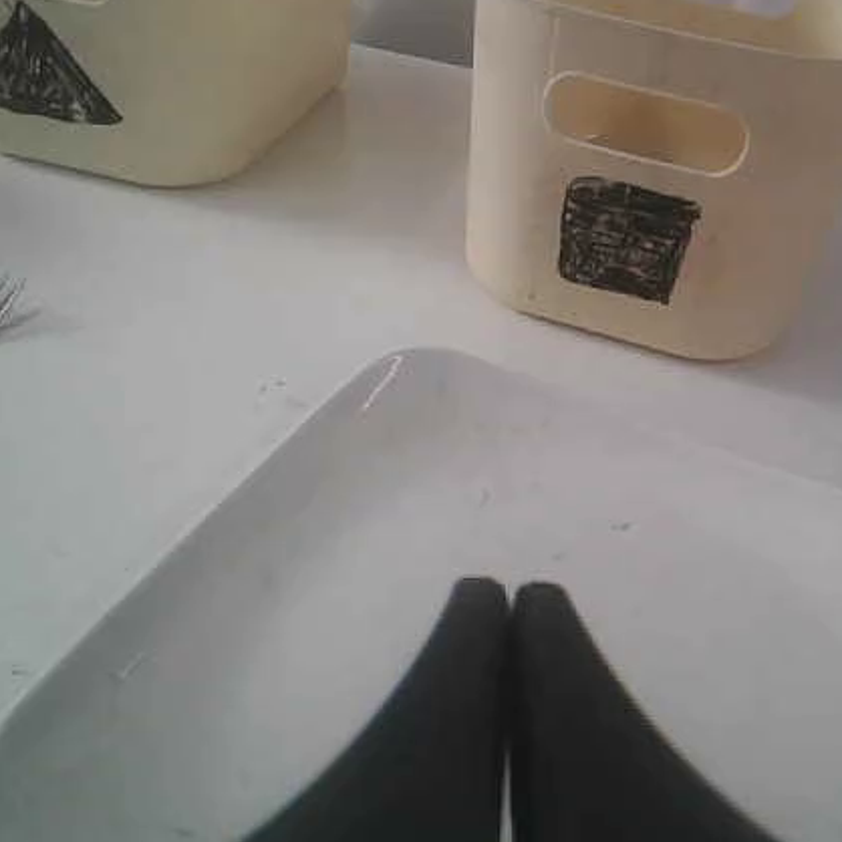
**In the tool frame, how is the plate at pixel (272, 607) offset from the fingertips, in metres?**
0.08 m to the left, then 0.11 m down, then 0.18 m forward

